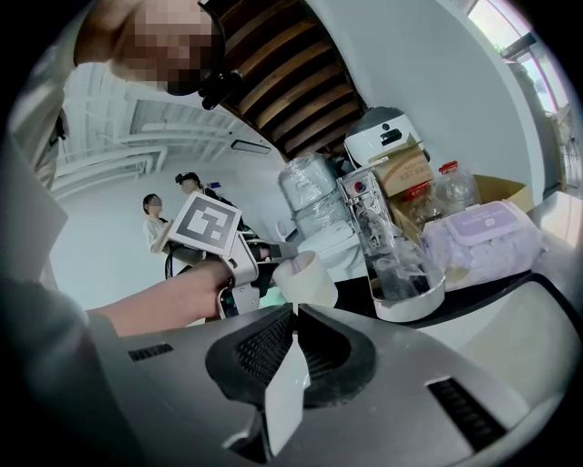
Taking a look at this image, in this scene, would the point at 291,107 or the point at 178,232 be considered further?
the point at 291,107

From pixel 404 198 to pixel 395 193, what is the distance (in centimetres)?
6.5

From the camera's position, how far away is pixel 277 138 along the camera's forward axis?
5.525ft

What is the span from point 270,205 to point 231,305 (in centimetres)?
341.8

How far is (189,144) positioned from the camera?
1.679 meters

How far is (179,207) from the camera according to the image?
169.0 cm

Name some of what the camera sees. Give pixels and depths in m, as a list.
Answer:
- cup [307,280]: 0.196 m

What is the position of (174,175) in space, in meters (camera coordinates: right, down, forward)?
(-1.903, -0.914, 1.682)

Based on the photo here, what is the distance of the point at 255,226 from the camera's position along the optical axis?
285.3cm

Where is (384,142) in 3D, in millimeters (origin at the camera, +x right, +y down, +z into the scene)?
(636, -634, 759)

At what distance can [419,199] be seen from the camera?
58.3 centimetres

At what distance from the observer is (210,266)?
145 mm

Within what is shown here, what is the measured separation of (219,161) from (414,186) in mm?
3135

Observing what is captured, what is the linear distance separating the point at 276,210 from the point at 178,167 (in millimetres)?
2386

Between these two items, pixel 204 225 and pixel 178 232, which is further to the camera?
pixel 204 225

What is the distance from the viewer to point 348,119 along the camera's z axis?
1613 mm

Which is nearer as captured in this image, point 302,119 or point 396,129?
point 396,129

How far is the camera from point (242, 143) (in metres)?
2.347
